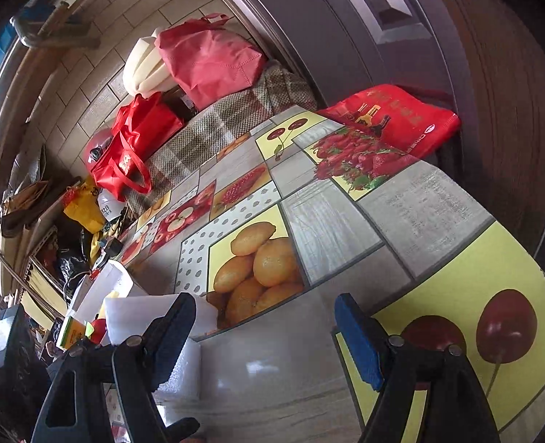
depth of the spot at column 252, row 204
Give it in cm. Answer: Approx. 27.2 cm.
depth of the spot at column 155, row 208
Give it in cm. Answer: Approx. 56.5 cm.
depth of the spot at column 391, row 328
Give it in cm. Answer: Approx. 9.5 cm.
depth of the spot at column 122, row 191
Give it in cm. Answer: Approx. 68.5 cm.
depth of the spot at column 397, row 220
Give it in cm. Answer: Approx. 13.6 cm.
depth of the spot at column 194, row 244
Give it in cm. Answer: Approx. 28.8 cm.
